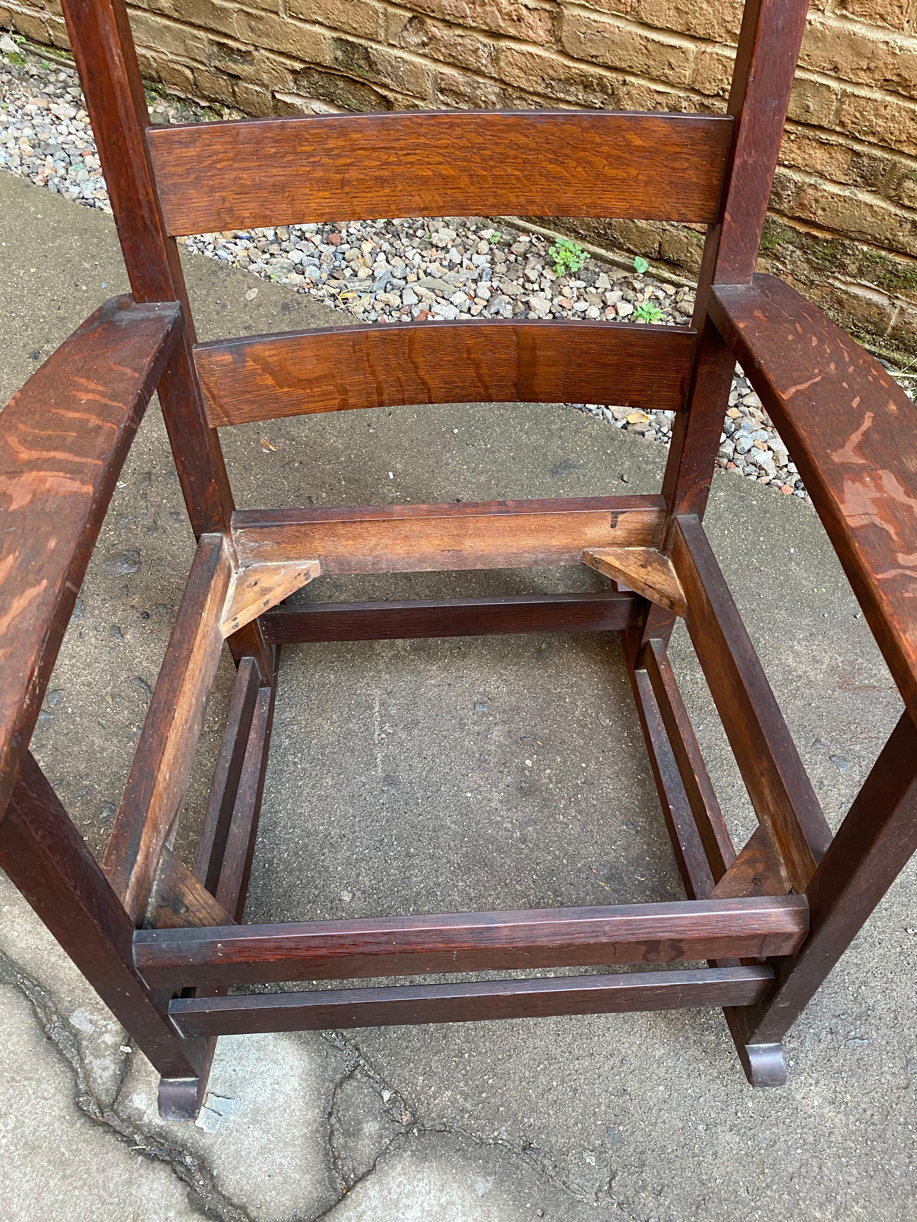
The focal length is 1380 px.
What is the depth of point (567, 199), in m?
1.15
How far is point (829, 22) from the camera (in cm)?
171.9
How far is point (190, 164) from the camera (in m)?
1.09
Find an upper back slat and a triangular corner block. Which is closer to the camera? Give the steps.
Upper back slat: at (440, 169), depth ≈ 113.8 cm
Triangular corner block: at (641, 573), depth ≈ 130.2 cm
Comparison: 113.8 < 130.2
Answer: upper back slat
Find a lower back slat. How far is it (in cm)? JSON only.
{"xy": [444, 367], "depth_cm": 124.5}
